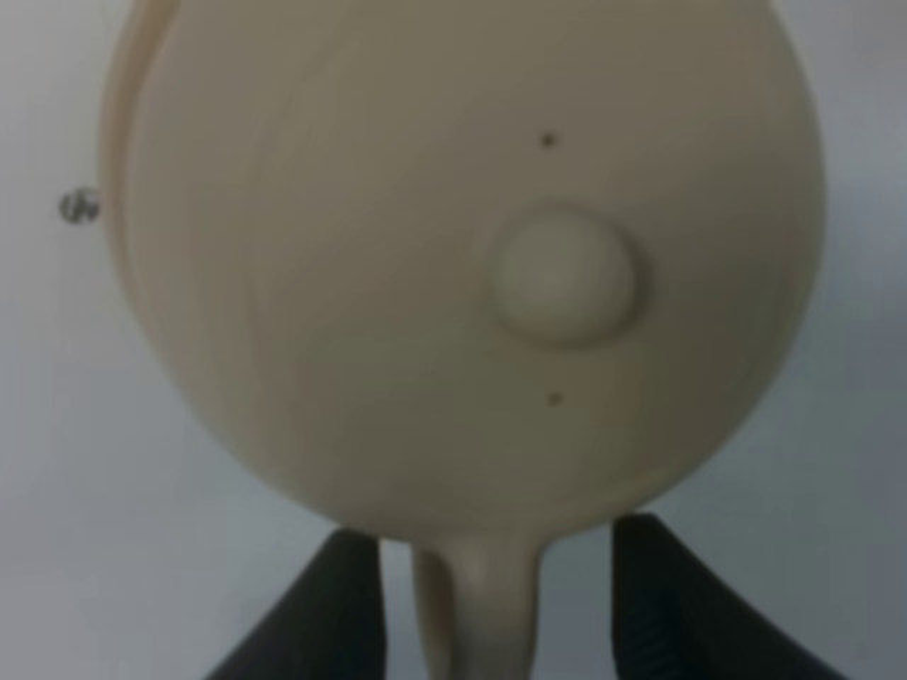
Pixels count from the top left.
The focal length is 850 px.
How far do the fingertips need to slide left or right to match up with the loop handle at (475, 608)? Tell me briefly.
About 0.2 centimeters to the left, I think.

